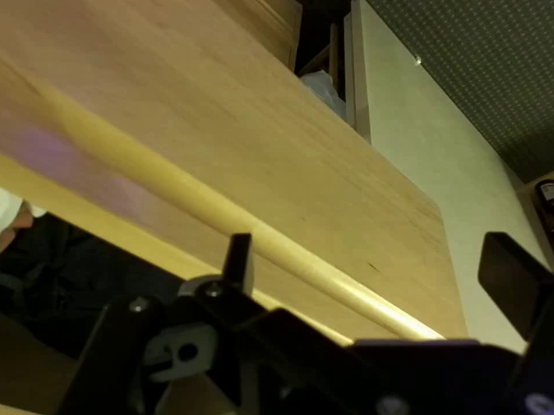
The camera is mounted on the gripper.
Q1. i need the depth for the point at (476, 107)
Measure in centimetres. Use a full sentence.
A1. Measured from the camera, the point at (476, 107) is 151.8 centimetres away.

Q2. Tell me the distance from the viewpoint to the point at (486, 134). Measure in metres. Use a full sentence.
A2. From the lens, the point at (486, 134) is about 1.595 metres away.

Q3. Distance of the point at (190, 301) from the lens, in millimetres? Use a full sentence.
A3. From where the picture was taken, the point at (190, 301) is about 116 millimetres away.

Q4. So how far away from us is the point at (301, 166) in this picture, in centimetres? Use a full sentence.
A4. The point at (301, 166) sits 28.3 centimetres from the camera.

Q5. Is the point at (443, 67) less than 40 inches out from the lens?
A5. nope

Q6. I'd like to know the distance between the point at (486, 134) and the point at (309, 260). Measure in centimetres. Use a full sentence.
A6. In the real scene, the point at (486, 134) and the point at (309, 260) are separated by 159.0 centimetres, point to point.

